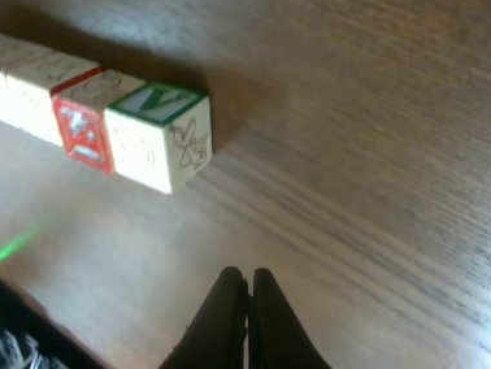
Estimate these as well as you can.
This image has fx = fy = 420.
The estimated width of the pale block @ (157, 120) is 1.5 inches.
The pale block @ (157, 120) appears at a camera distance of 5.9 inches.
